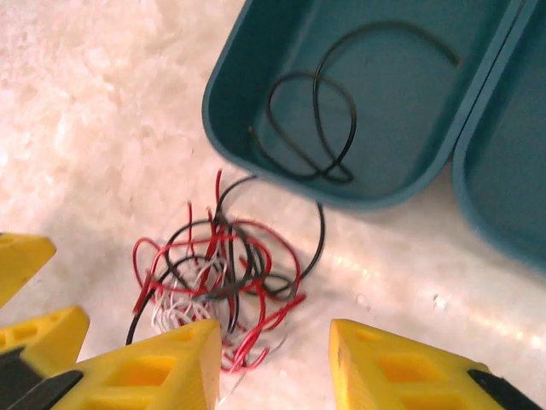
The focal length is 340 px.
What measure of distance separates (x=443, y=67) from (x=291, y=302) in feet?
0.68

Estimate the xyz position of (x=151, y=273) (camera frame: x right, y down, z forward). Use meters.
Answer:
(-0.108, 0.058, 0.298)

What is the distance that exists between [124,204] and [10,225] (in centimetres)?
16.5

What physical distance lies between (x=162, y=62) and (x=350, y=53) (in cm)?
19.3

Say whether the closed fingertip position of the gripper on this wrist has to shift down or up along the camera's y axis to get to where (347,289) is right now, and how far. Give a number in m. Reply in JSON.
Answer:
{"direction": "down", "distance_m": 0.023}

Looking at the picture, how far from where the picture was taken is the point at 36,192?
0.38 metres

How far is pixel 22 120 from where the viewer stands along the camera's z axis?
1.333 feet

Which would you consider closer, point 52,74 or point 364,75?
point 364,75

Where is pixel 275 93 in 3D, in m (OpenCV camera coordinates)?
(0.002, -0.098, 0.285)

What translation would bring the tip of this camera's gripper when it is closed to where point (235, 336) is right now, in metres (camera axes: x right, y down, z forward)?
(-0.030, 0.066, 0.173)

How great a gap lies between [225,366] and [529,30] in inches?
12.58

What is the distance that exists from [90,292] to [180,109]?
0.20 metres

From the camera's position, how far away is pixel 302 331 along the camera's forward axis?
0.25m

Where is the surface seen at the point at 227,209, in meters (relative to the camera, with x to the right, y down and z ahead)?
(-0.039, 0.001, 0.289)

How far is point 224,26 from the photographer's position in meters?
0.32

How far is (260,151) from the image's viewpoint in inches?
10.97

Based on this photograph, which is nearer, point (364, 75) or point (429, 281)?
point (429, 281)

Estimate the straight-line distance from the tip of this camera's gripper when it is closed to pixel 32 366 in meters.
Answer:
0.14

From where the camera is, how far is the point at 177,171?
0.31 meters

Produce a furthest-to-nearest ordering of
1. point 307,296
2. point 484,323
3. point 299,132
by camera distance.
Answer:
1. point 299,132
2. point 307,296
3. point 484,323

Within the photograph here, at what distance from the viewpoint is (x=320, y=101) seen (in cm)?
27.3

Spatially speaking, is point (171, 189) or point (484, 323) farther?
point (171, 189)

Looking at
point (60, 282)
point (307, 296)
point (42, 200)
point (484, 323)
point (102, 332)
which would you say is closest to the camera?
point (484, 323)

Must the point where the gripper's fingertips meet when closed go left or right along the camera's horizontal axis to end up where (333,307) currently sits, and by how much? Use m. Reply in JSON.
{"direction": "right", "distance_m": 0.044}

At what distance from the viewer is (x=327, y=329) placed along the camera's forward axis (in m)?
0.24

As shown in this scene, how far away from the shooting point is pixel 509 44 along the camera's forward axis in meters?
0.17

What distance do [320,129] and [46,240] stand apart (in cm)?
23.1
